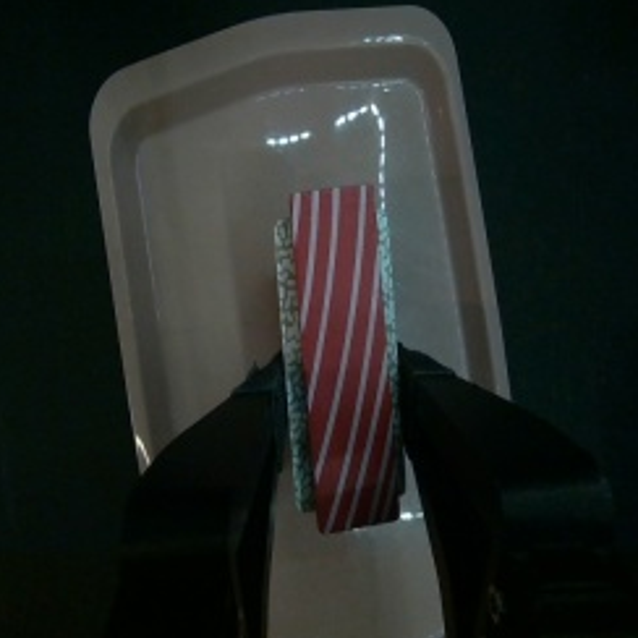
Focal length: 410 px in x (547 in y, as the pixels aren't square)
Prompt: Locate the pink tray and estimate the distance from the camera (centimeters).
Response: <168, 223>, 17.4 cm

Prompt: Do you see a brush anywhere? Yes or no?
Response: No

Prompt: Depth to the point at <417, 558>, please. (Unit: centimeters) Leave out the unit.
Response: 17.7

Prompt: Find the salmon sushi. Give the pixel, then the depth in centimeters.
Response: <338, 275>, 11.5 cm

